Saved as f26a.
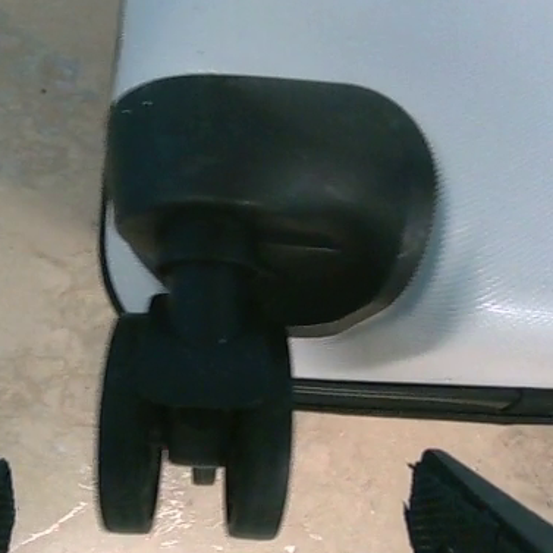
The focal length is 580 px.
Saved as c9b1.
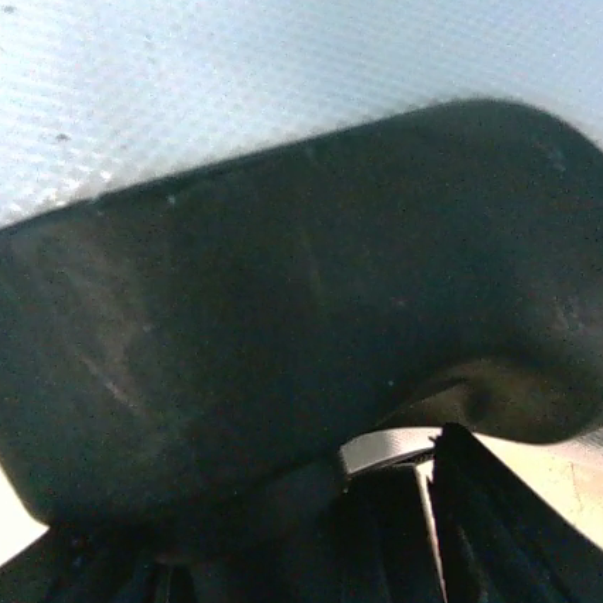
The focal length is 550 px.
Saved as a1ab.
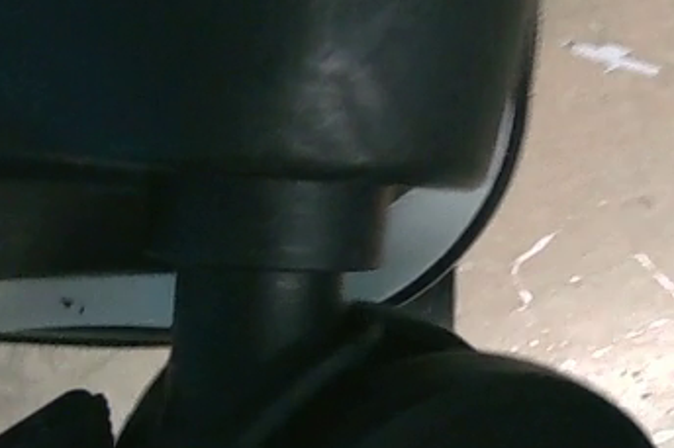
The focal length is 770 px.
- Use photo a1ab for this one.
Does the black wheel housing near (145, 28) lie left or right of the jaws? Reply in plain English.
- Left, no doubt.
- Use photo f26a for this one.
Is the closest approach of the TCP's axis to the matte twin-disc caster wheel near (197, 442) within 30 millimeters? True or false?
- True.
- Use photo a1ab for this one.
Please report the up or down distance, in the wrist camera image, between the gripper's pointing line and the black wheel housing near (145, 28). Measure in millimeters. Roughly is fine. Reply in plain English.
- 55 millimeters up.
